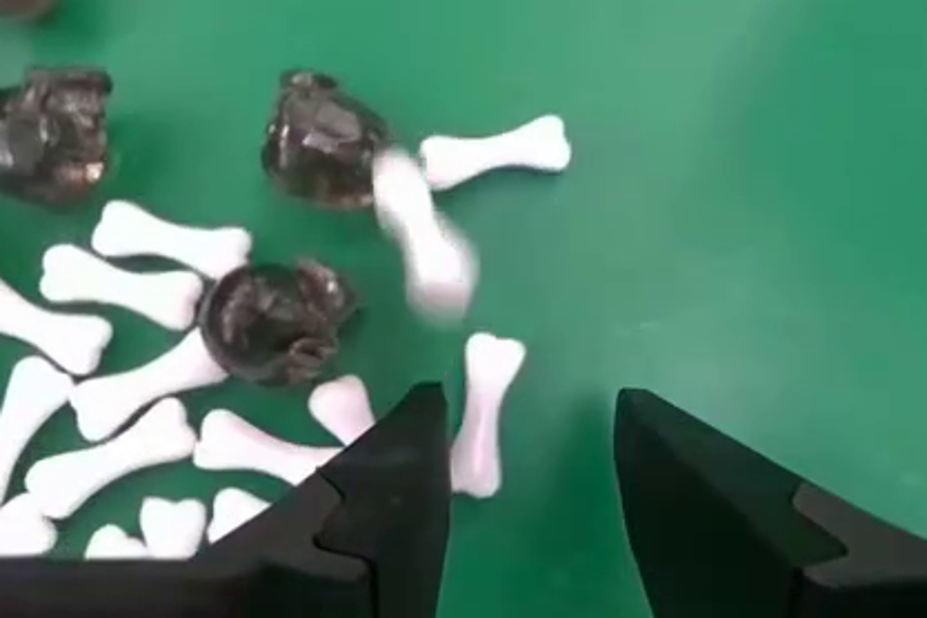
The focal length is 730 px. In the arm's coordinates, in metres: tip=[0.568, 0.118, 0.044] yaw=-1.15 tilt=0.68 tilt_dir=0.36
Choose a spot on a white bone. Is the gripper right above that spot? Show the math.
White bone: pixel (483, 414)
Spot straight below the gripper: (531, 423)
Error right in the picture ≈ -0.009 m
Error up in the picture ≈ 0.001 m
Picture right, in the arm's axes = (cos(yaw), sin(yaw)) = (cos(-1.15), sin(-1.15)) = (0.408, -0.913)
Picture up, in the arm's axes = (-sin(yaw), cos(yaw)) = (0.913, 0.408)
Move = error right × picture right + error up × picture up = -0.009 × (0.408, -0.913) + 0.001 × (0.913, 0.408) = (-0.003, 0.009) m
Goal = tip + move = (0.568, 0.118) + (-0.003, 0.009) = (0.565, 0.127) m
Distance to move = √((-0.003)² + 0.009²) = 0.009 m
Lined up (within 0.02 m)? 0.009 < 0.02, so yes
